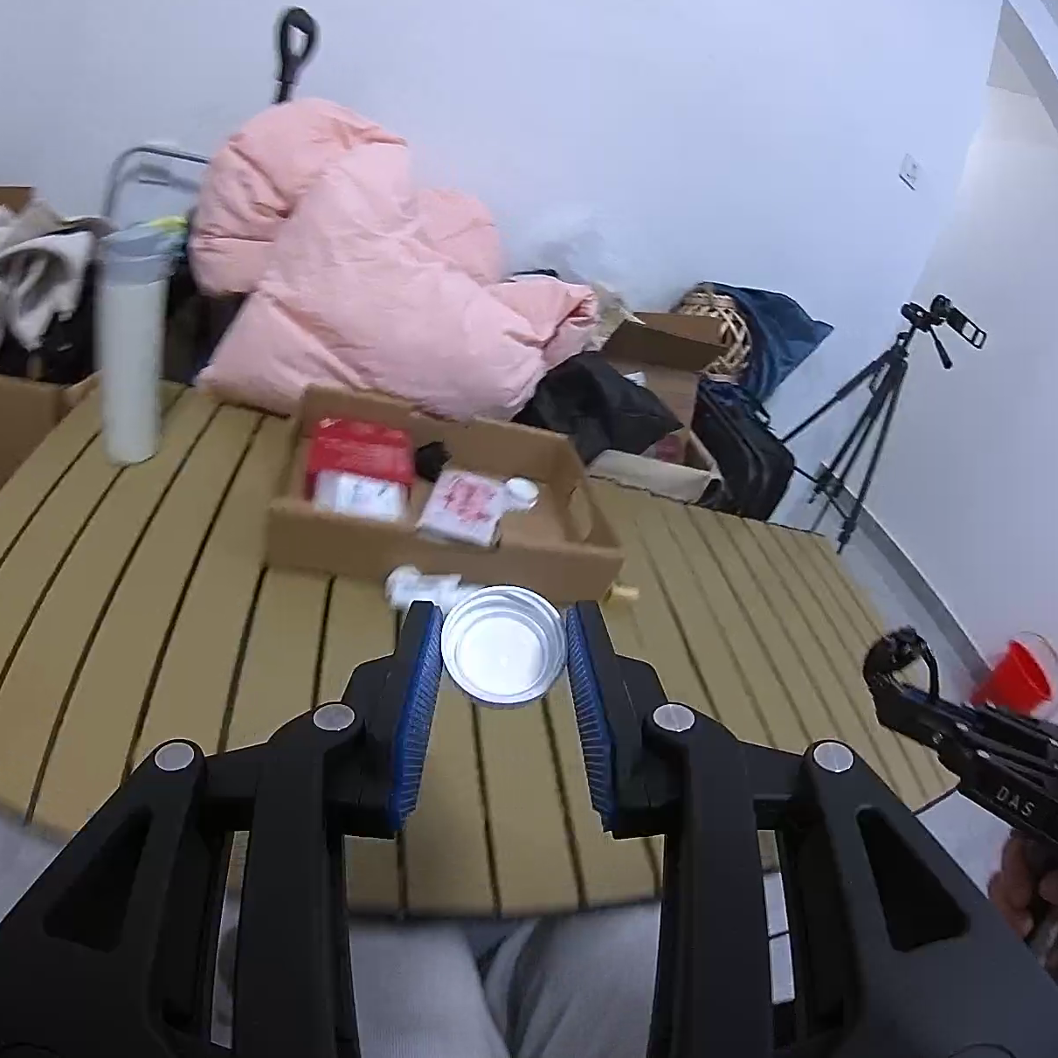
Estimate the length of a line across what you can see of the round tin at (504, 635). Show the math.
Real size ~ 2.7 cm
Endpoints: (504, 586), (504, 707)
Size in pixels = 707 - 586 = 121 px
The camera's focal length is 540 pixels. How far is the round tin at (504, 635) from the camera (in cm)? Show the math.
Depth = focal length * real size / size in pixels = 540 * 2.7 / 121 = 12.0 cm
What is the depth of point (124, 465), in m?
0.429
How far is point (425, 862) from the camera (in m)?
0.257
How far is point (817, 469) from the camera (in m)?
1.418
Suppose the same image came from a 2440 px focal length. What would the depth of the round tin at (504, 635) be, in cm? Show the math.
Depth = focal length * real size / size in pixels = 2440 * 2.7 / 121 = 54.4 cm
